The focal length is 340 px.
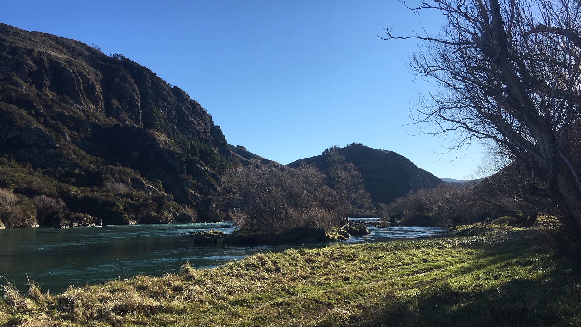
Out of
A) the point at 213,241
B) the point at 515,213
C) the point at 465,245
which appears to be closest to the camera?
the point at 515,213

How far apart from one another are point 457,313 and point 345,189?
44778mm

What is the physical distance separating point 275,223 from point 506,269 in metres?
31.7

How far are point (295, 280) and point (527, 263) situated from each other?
9.66 metres

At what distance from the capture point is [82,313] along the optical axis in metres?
9.52

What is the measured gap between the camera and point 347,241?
36.6 m

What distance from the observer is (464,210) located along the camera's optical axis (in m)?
24.6

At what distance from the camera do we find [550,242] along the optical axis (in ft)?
43.7

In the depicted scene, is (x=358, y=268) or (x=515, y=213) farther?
(x=358, y=268)

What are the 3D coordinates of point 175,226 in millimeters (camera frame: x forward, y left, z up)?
(74625, 25136, -13676)

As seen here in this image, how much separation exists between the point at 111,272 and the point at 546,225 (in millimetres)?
21973

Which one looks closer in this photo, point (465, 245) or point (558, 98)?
point (558, 98)

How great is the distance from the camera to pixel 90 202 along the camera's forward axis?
78875mm

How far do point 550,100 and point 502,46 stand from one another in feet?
6.17

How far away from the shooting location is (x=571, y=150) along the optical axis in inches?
410

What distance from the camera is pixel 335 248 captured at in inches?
870

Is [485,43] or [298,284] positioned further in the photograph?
[298,284]

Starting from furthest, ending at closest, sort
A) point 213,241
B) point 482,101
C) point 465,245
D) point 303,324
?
1. point 213,241
2. point 465,245
3. point 482,101
4. point 303,324

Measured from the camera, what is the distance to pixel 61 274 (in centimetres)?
1900

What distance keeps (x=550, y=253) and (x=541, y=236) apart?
26.9 inches

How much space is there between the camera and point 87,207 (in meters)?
77.8

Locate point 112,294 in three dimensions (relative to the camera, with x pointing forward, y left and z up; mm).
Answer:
(11211, 5846, -4299)

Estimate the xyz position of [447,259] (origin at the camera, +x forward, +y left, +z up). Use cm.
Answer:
(1888, -867, -531)
